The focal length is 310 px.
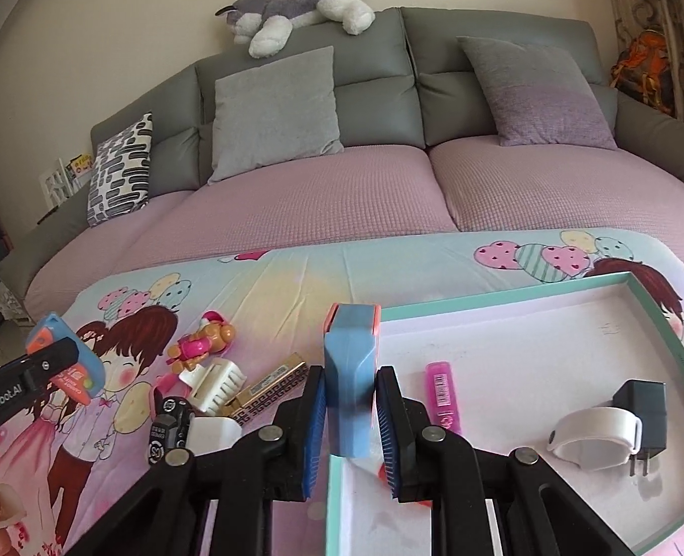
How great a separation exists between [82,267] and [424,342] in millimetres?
981

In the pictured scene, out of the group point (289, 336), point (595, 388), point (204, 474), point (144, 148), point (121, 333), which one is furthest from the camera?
point (144, 148)

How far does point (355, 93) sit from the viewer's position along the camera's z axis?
839mm

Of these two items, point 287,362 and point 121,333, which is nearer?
point 287,362

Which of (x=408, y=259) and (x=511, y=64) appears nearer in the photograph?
(x=408, y=259)

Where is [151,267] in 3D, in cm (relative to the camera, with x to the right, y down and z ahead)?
(-36.1, -2.4, 50.7)

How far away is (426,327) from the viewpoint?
0.258 m

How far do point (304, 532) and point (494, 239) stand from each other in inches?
14.32

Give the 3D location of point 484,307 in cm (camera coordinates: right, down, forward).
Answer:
(12.2, 2.5, 24.4)

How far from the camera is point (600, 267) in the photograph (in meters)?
0.259

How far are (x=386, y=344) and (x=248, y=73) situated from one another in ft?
3.144

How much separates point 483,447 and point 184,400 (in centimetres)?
23.6

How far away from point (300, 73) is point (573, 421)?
0.982 metres

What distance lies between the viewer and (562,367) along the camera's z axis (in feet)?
0.634

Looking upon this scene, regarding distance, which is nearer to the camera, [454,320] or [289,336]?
[454,320]

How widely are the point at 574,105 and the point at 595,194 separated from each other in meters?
0.423

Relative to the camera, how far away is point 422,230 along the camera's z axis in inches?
17.67

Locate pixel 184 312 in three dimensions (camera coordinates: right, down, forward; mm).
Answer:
(-202, 42, 358)

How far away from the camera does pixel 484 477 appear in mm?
59

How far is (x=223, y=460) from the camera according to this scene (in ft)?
0.220

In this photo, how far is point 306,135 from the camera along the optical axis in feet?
2.534

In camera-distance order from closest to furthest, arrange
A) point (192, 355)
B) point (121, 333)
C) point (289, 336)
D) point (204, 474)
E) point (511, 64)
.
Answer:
1. point (204, 474)
2. point (192, 355)
3. point (289, 336)
4. point (121, 333)
5. point (511, 64)

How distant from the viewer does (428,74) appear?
811mm
